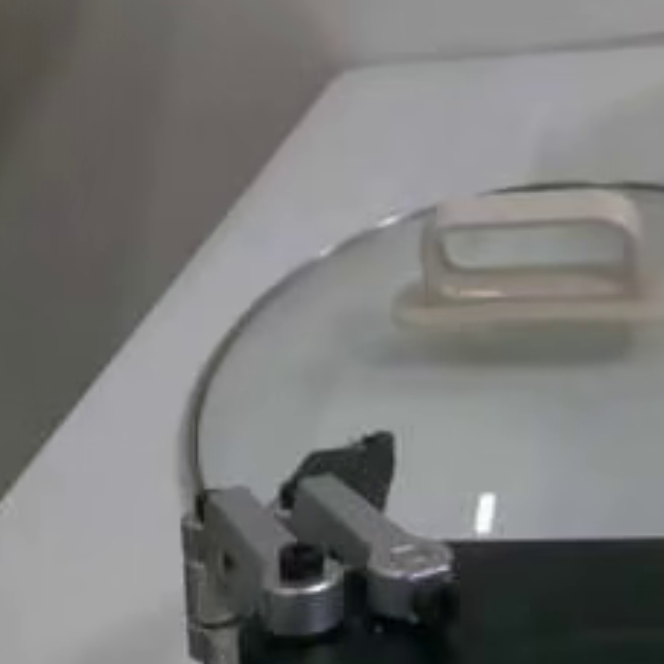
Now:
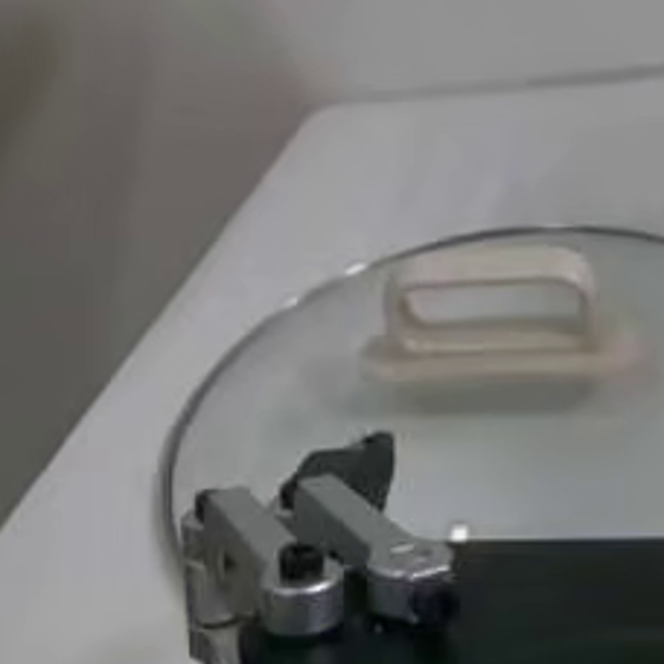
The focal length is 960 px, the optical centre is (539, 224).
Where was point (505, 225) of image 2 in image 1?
[538, 181]
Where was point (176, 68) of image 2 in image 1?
[200, 27]
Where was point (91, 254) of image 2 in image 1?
[112, 218]
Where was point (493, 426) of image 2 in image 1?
[531, 377]
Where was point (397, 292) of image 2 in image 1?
[435, 235]
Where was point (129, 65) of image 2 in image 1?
[153, 23]
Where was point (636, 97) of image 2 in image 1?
out of view
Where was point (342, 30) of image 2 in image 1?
out of view
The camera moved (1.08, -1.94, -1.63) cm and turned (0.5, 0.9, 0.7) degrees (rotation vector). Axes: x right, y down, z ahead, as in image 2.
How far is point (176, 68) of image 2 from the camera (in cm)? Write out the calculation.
Match in image 1: (200, 27)
Lens distortion: small
Without the rotation = (200, 27) rotated by (-0.5, -0.9, -0.7) degrees = (181, 39)
Shift in y = 39 - 68 = -29 px
Pixels from centre = 39 - 224 = -185 px
Depth = (focal length * move down - pixels from centre * move ahead) / shift = (960 * (-1.94) - (-185) * (-1.63)) / (-29) = (-1862.4 - 301.55) / (-29) = -2163.95 / (-29) = 74.6 cm
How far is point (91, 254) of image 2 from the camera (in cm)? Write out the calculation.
Match in image 1: (112, 218)
Lens distortion: small
Without the rotation = (112, 218) rotated by (-0.5, -0.9, -0.7) degrees = (94, 232)
Shift in y = 232 - 254 = -22 px
Pixels from centre = 232 - 224 = 8 px
Depth = (focal length * move down - pixels from centre * move ahead) / shift = (960 * (-1.94) - 8 * (-1.63)) / (-22) = (-1862.4 - (-13.04)) / (-22) = -1849.36 / (-22) = 84.1 cm
